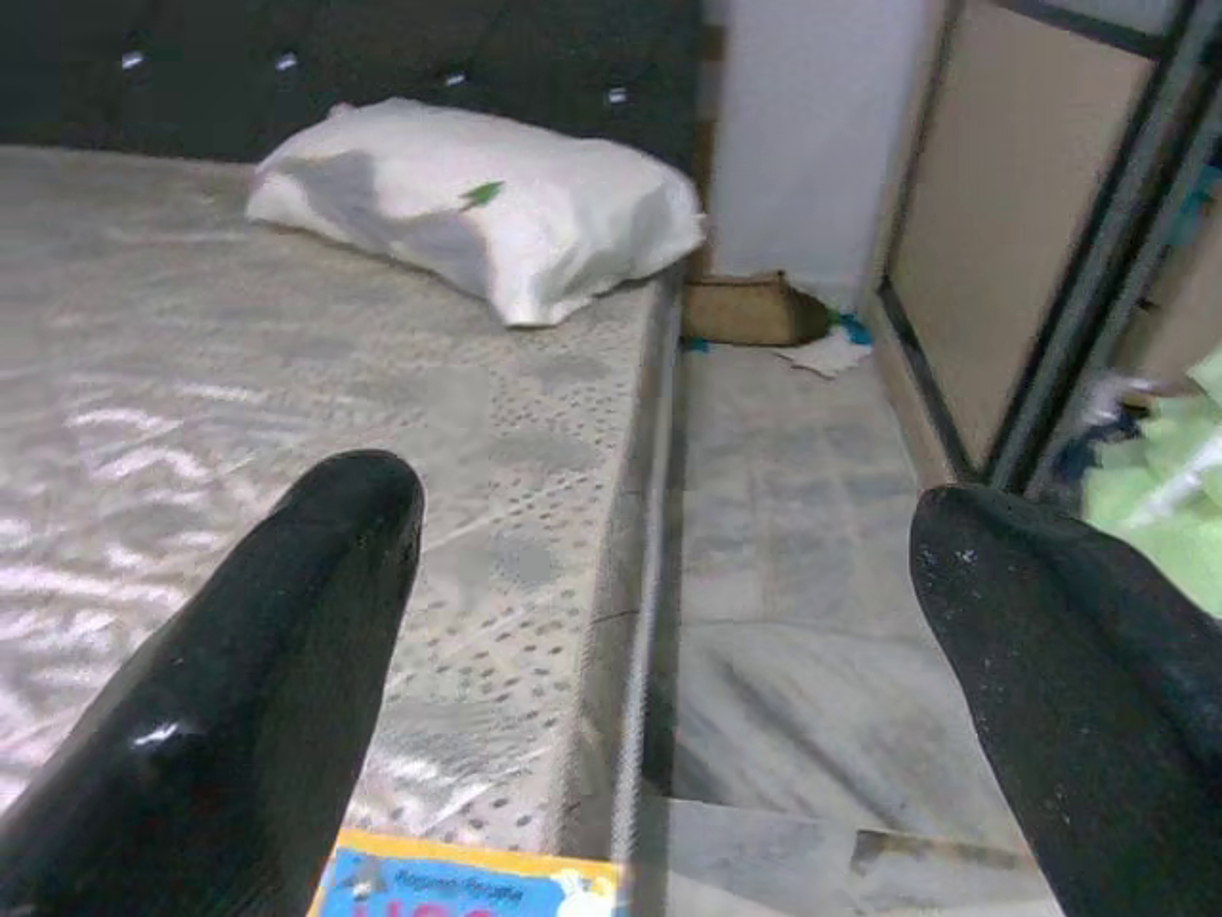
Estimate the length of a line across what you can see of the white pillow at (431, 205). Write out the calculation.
Real size ≈ 63.1 cm
Edge pixels: (258, 167), (677, 260)
Size in the image = √((677 - 258)² + (260 - 167)²) = 429 px
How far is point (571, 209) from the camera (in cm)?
94.5
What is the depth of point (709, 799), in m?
0.905
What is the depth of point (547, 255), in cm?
91.8
